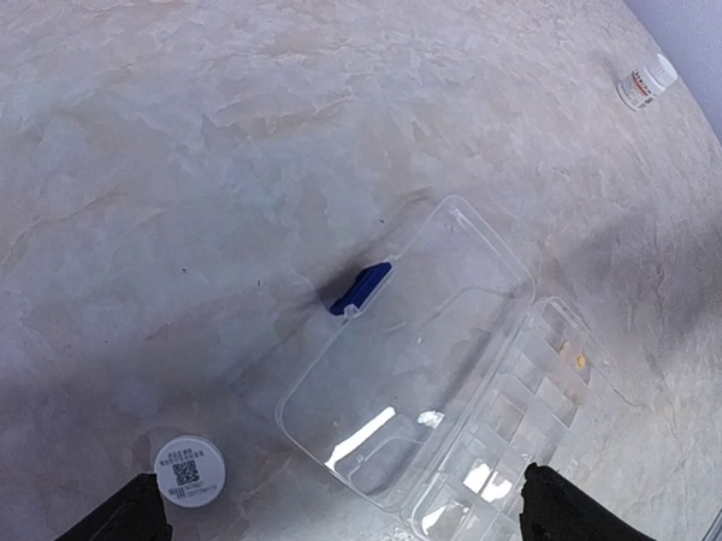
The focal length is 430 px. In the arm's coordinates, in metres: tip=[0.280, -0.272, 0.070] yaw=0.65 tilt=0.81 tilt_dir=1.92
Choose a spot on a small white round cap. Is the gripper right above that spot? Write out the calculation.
Small white round cap: pixel (190, 471)
Where the gripper would land: (294, 470)
Error right in the picture: about -0.039 m
Error up in the picture: about 0.000 m
Picture right, in the arm's axes = (cos(yaw), sin(yaw)) = (cos(0.65), sin(0.65)) = (0.796, 0.605)
Picture up, in the arm's axes = (-sin(yaw), cos(yaw)) = (-0.605, 0.796)
Move = error right * picture right + error up * picture up = -0.039 * (0.796, 0.605) + 0.000 * (-0.605, 0.796) = (-0.031, -0.024) m
Target = tip + move = (0.280, -0.272) + (-0.031, -0.024) = (0.249, -0.296) m
Length of the move = sqrt((-0.031)^2 + (-0.024)^2) = 0.039 m
Lined up (within 0.02 m)? 0.039 >= 0.02, so no
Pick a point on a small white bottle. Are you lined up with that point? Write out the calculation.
Small white bottle: pixel (654, 77)
Where the gripper would land: (294, 470)
Error right in the picture: about 0.304 m
Error up in the picture: about 0.278 m
Picture right, in the arm's axes = (cos(yaw), sin(yaw)) = (cos(0.65), sin(0.65)) = (0.796, 0.605)
Picture up, in the arm's axes = (-sin(yaw), cos(yaw)) = (-0.605, 0.796)
Move = error right * picture right + error up * picture up = 0.304 * (0.796, 0.605) + 0.278 * (-0.605, 0.796) = (0.074, 0.405) m
Target = tip + move = (0.280, -0.272) + (0.074, 0.405) = (0.354, 0.133) m
Length of the move = sqrt(0.074^2 + 0.405^2) = 0.412 m
Lined up (within 0.02 m)? 0.412 >= 0.02, so no
